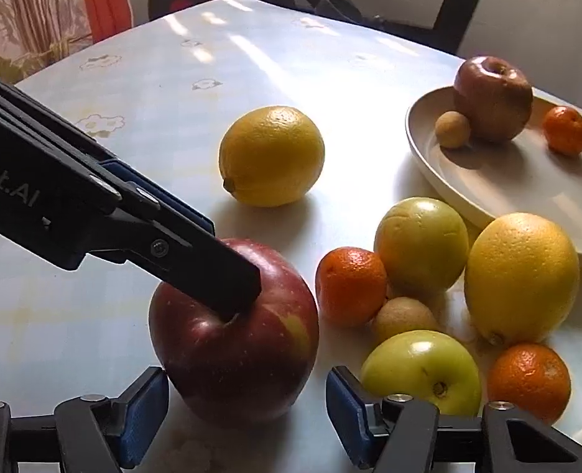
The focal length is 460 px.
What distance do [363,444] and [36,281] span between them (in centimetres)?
21.6

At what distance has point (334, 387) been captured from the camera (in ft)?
0.407

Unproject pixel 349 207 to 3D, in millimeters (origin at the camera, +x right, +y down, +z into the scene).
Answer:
(36, -18, 283)

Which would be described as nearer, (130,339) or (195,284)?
(195,284)

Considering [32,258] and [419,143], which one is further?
[419,143]

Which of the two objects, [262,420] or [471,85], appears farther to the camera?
[471,85]

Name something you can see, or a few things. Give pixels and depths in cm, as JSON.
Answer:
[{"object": "red apple", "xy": [236, 362], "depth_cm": 12.3}, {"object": "cream plate", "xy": [581, 201], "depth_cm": 29.0}]

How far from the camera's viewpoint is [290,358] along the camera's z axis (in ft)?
0.421

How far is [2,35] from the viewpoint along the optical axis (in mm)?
653

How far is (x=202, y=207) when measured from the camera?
0.920 feet

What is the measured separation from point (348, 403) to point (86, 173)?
0.081 m

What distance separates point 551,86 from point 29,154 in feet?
3.911

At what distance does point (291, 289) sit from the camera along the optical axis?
0.137 metres

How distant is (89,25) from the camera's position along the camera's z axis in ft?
2.607

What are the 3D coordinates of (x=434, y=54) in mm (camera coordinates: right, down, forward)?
(165, -206, 482)

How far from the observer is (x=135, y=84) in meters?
0.409

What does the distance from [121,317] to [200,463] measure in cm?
8.9

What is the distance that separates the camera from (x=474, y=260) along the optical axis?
20.8 centimetres
